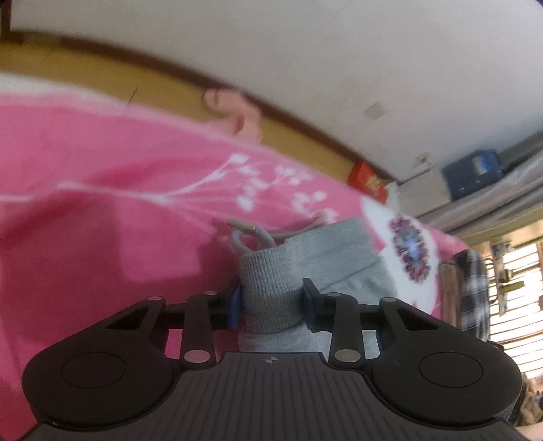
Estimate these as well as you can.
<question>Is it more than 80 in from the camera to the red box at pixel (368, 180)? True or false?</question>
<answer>False</answer>
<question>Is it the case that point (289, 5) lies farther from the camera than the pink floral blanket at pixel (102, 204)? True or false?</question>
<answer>True</answer>
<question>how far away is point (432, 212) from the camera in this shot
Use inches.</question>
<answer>50.3 in</answer>
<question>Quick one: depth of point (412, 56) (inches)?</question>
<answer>27.0 in</answer>
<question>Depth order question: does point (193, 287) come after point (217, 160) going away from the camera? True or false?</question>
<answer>False</answer>
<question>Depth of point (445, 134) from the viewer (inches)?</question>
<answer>40.4 in</answer>
